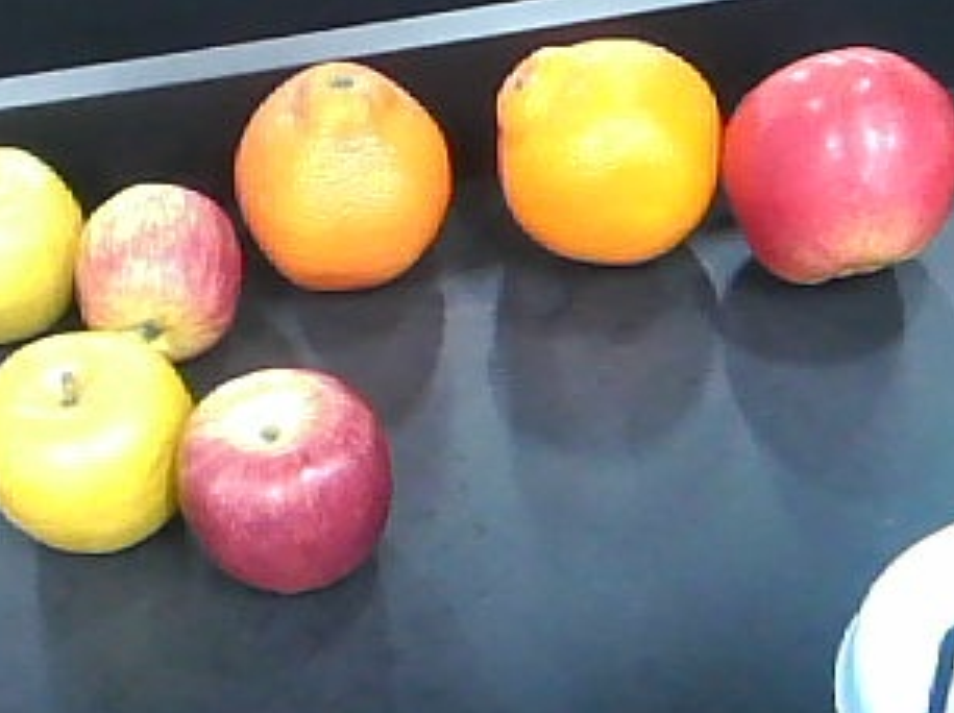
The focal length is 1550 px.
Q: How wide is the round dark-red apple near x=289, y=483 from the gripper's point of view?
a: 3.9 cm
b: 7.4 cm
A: b
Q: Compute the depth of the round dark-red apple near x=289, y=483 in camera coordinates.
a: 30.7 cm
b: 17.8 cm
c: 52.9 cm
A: c
